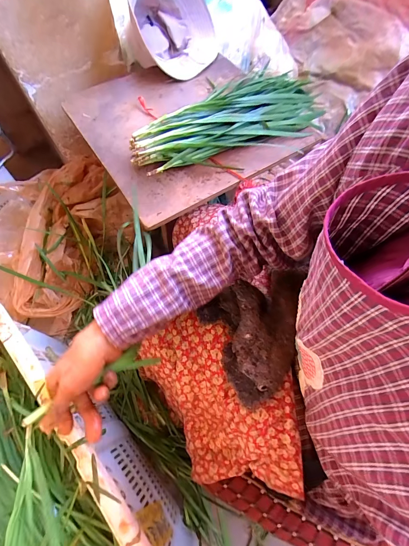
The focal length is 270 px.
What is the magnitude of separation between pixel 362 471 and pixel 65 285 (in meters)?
0.786

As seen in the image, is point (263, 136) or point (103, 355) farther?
point (263, 136)

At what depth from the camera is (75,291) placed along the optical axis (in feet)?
2.584

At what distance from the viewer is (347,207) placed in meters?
0.197

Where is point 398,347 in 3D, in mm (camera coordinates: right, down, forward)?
(119, 45, 166)

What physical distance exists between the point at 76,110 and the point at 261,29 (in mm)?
573

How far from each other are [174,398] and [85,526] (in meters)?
0.205

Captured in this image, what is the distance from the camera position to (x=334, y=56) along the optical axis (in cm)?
98.2

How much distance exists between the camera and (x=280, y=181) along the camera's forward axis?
1.017 feet

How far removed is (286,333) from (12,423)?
0.466 meters

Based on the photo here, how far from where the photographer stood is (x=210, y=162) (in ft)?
1.796

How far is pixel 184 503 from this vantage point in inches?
25.08

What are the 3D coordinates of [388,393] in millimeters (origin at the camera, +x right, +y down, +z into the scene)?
(119, 78, 176)

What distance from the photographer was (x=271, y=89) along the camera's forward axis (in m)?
0.625

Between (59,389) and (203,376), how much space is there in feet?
0.638

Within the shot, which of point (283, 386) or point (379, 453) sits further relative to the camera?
point (283, 386)

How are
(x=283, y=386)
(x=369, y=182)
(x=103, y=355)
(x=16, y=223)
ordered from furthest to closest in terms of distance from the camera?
(x=16, y=223) → (x=283, y=386) → (x=103, y=355) → (x=369, y=182)

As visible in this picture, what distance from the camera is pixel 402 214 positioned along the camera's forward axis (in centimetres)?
18.3

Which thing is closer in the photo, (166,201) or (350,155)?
(350,155)

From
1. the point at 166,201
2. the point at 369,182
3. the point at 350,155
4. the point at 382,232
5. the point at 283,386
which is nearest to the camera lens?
the point at 369,182

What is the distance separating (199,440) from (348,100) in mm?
1145

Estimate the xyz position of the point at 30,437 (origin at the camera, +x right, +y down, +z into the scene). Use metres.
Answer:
(-0.204, 0.193, 0.317)

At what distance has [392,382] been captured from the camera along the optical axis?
0.173 meters
